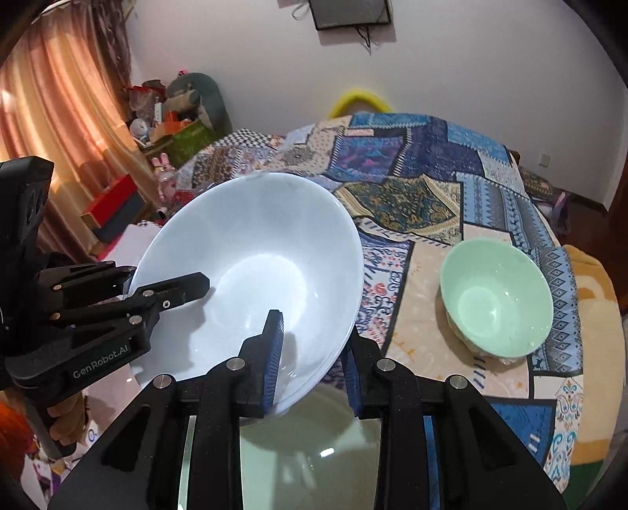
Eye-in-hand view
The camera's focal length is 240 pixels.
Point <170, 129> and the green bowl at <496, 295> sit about 155.3 centimetres from each other.
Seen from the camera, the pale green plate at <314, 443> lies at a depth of 15.5 centimetres.
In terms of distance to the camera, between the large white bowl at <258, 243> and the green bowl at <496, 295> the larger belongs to the green bowl.
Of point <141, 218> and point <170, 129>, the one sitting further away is point <170, 129>.
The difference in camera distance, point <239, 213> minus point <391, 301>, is -8.8 centimetres.
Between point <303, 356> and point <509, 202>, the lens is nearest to point <303, 356>.
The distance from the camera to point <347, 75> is 100.1 centimetres.
